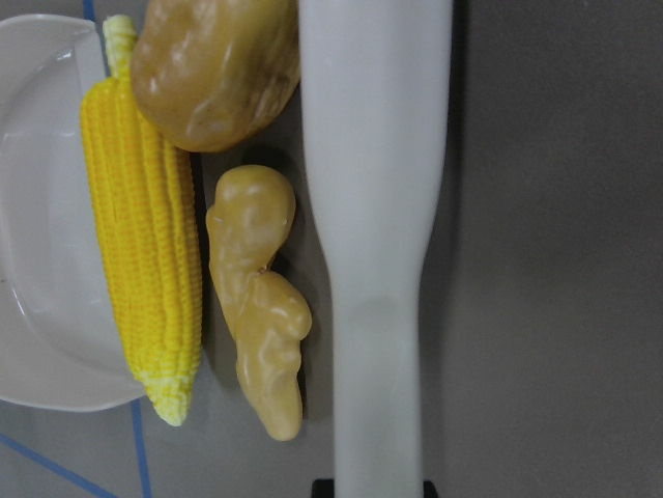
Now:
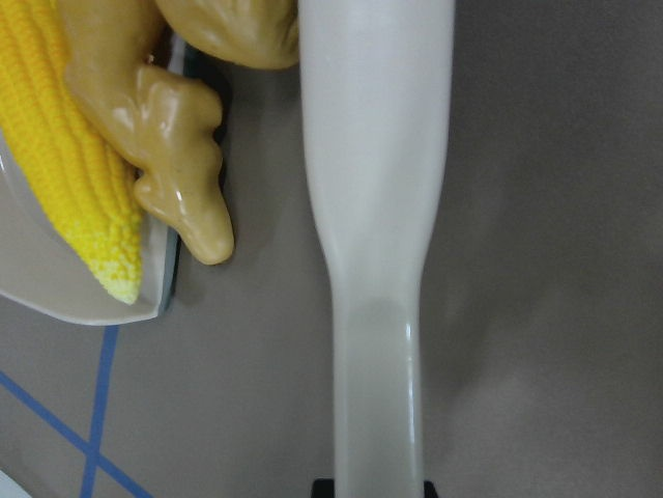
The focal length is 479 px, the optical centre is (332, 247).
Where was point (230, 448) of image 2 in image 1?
[237, 471]
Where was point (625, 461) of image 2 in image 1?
[486, 359]
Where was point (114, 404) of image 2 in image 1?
[152, 467]
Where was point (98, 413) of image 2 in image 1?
[145, 481]
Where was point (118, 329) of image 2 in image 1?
[138, 400]
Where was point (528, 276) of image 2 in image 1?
hidden
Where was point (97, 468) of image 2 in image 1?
out of view
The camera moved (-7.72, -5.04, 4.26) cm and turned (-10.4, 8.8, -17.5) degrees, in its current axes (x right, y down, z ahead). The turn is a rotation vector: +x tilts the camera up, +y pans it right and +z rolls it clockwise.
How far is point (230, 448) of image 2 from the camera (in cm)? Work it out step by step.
Match in image 1: (237, 471)
Lens distortion: small
Corrected for the turn = (237, 471) rotated by (10.4, -8.8, 17.5) degrees = (116, 333)
Disparity in y = 333 - 448 = -115 px
Pixels from centre = 333 - 247 = 86 px
Depth = (focal length × move down - pixels from centre × move ahead) / disparity = (479 × (-5.04) - 86 × 4.26) / (-115) = (-2414.16 - 366.36) / (-115) = -2780.52 / (-115) = 24.2 cm
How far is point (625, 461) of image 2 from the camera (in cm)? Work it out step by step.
Match in image 1: (486, 359)
Lens distortion: small
Corrected for the turn = (486, 359) rotated by (10.4, -8.8, 17.5) degrees = (380, 297)
Disparity in x = 380 - 625 = -245 px
Pixels from centre = 380 - 332 = 48 px
Depth = (focal length × move right - pixels from centre × move ahead) / disparity = (479 × (-7.72) - 48 × 4.26) / (-245) = (-3697.88 - 204.48) / (-245) = -3902.36 / (-245) = 15.9 cm
